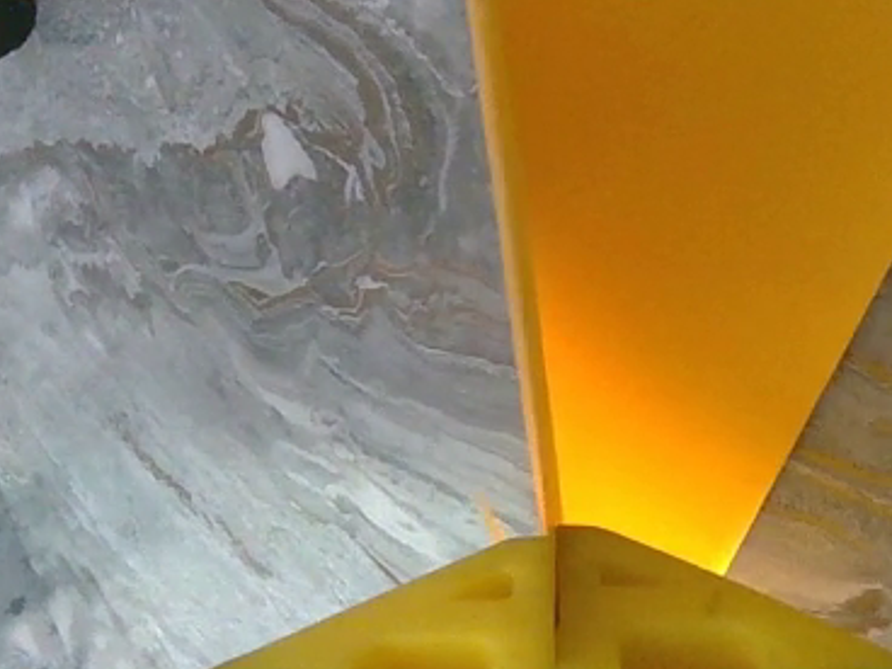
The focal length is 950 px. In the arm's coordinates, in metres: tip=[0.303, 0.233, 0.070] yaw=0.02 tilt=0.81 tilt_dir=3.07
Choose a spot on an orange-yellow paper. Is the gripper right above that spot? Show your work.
Orange-yellow paper: pixel (733, 73)
Spot straight below the gripper: (841, 378)
Gap right in the picture ≈ -0.009 m
Gap up in the picture ≈ 0.043 m
Picture right, in the arm's axes = (cos(yaw), sin(yaw)) = (cos(0.02), sin(0.02)) = (1.000, 0.020)
Picture up, in the arm's axes = (-sin(yaw), cos(yaw)) = (-0.020, 1.000)
Move = gap right × picture right + gap up × picture up = -0.009 × (1.000, 0.020) + 0.043 × (-0.020, 1.000) = (-0.010, 0.043) m
Goal = tip + move = (0.303, 0.233) + (-0.010, 0.043) = (0.293, 0.276) m
Length of the move = √((-0.010)² + 0.043²) = 0.044 m
Lined up (within 0.02 m)? 0.044 ≥ 0.02, so no
